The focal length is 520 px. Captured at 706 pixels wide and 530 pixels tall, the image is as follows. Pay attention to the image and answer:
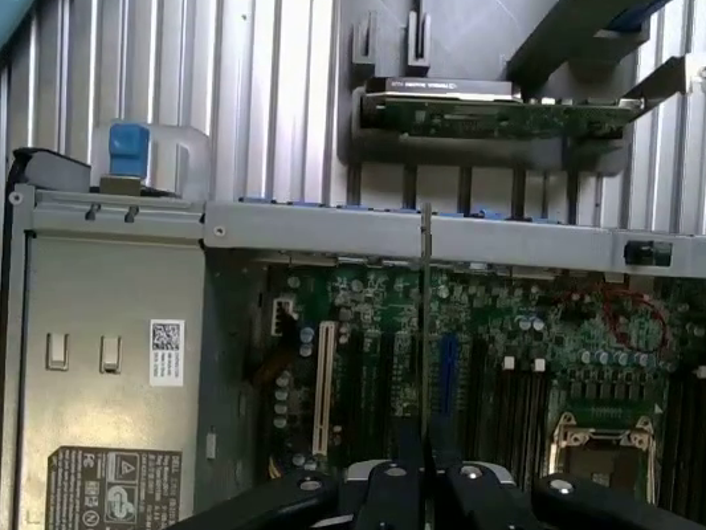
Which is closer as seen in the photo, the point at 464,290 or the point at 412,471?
the point at 412,471

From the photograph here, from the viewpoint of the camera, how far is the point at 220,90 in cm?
36.8

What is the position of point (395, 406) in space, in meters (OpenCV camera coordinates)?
(0.029, 0.096, 0.352)

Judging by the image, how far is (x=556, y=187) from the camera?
0.37 m

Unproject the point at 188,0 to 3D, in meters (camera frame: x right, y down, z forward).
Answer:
(-0.113, -0.182, 0.369)

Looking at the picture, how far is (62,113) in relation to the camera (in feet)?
1.20

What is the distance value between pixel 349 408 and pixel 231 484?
3.90 inches

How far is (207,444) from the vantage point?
0.22 metres

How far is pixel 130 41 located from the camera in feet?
1.21

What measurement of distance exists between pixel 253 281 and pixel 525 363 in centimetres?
18.8

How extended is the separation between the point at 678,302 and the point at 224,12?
377 millimetres

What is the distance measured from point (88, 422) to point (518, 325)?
26.3cm

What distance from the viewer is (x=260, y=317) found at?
0.34 meters

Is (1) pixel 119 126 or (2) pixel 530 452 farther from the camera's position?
(2) pixel 530 452

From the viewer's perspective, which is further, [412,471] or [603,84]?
[603,84]

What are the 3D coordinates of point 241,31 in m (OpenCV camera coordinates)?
(-0.077, -0.162, 0.369)

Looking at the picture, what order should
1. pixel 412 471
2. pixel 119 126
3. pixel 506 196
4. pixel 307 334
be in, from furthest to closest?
pixel 506 196, pixel 307 334, pixel 119 126, pixel 412 471

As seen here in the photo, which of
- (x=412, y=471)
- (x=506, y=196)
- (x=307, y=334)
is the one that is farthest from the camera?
(x=506, y=196)

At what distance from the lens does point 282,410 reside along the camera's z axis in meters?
0.35

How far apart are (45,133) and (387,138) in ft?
0.77

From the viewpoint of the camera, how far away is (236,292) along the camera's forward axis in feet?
0.86

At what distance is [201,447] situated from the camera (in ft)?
0.70
